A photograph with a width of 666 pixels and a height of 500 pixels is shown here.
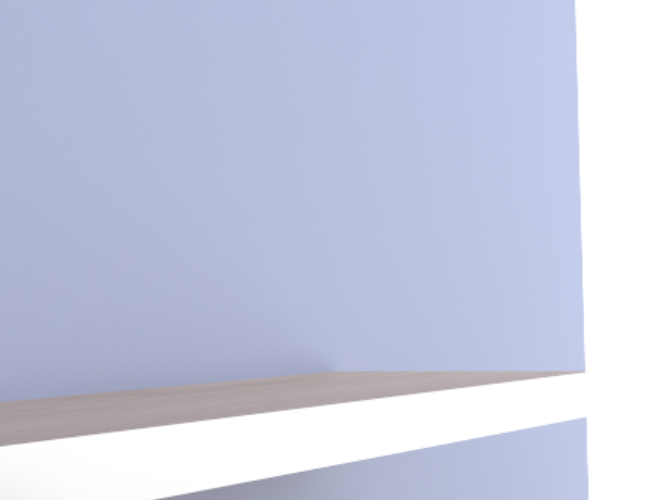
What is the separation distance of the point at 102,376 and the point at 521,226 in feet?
3.70

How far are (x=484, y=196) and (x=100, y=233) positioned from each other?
3.15 ft

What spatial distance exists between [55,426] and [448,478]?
49.7 inches

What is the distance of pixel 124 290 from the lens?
176 centimetres

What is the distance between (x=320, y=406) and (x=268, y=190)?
72 cm

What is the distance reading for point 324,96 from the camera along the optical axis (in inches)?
83.4

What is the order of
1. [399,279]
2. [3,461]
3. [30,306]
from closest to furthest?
1. [3,461]
2. [30,306]
3. [399,279]

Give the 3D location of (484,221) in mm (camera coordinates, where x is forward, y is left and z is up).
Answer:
(2487, -285, 54)

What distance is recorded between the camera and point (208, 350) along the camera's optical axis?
187 centimetres

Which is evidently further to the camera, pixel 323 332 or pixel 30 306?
pixel 323 332

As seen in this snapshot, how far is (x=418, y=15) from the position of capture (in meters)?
2.34

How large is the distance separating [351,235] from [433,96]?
1.19 feet

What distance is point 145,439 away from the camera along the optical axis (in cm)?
113

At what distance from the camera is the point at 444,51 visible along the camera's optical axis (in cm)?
240

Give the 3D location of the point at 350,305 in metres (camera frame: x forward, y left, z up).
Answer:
(2.14, -0.03, -0.09)

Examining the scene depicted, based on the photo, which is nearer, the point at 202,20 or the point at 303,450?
the point at 303,450

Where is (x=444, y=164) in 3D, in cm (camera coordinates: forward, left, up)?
(238, -20, 15)

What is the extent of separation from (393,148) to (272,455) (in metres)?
1.08

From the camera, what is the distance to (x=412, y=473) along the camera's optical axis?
2.25 m

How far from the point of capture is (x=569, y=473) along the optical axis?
2717mm

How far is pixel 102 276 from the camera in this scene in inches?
68.0

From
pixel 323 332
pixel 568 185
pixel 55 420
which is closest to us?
pixel 55 420
